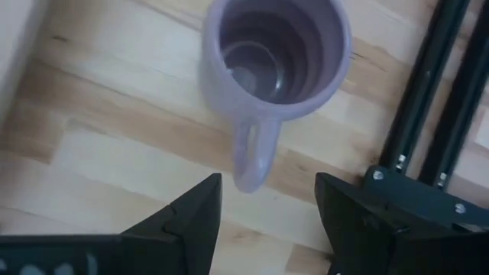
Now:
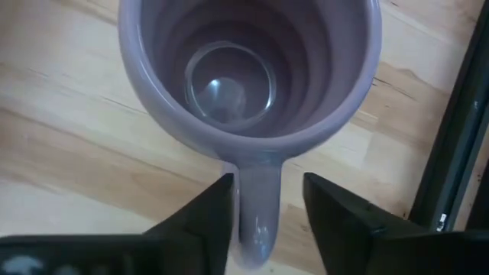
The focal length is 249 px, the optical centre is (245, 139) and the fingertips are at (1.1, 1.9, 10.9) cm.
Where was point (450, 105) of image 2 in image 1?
[411, 76]
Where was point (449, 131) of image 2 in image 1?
[409, 94]
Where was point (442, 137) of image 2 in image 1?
[404, 99]
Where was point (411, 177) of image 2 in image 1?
[381, 130]
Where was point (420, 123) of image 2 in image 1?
[388, 88]
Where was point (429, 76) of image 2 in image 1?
[396, 52]
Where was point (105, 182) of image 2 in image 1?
[154, 131]
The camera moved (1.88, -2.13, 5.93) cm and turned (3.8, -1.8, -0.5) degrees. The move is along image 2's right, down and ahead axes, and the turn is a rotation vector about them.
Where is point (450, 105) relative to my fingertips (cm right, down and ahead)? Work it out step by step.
Match in image 1: (411, 76)
Lens distortion: small
Corrected for the turn = (411, 76) rotated by (-3.8, 1.8, 0.5) degrees = (421, 94)
Disparity in x = 421 − 450 = -29 px
Pixels from centre = 421 − 245 = 176 px
Depth = (focal length × move right − pixels from centre × move ahead) / disparity = (249 × 1.88 − 176 × 5.93) / (-29) = (468.12 − 1043.68) / (-29) = -575.56 / (-29) = 19.8 cm
Right of the camera ≈ 16.6 cm
Down from the camera ≈ -2.7 cm
From the fingertips = (right, down, depth) − fingertips = (16.6, -2.7, 19.8) − (1.1, 1.9, 10.9) = (15.5, -4.6, 8.9) cm
Between the fingers? no
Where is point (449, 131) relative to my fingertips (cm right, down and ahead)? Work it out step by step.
Match in image 1: (409, 94)
Lens distortion: small
Corrected for the turn = (409, 94) rotated by (-3.8, 1.8, 0.5) degrees = (419, 112)
Disparity in x = 419 − 449 = -30 px
Pixels from centre = 419 − 245 = 174 px
Depth = (focal length × move right − pixels from centre × move ahead) / disparity = (249 × 1.88 − 174 × 5.93) / (-30) = (468.12 − 1031.82) / (-30) = -563.7 / (-30) = 18.8 cm
Right of the camera ≈ 15.7 cm
Down from the camera ≈ -0.6 cm
From the fingertips = (right, down, depth) − fingertips = (15.7, -0.6, 18.8) − (1.1, 1.9, 10.9) = (14.6, -2.5, 7.9) cm
Between the fingers? no
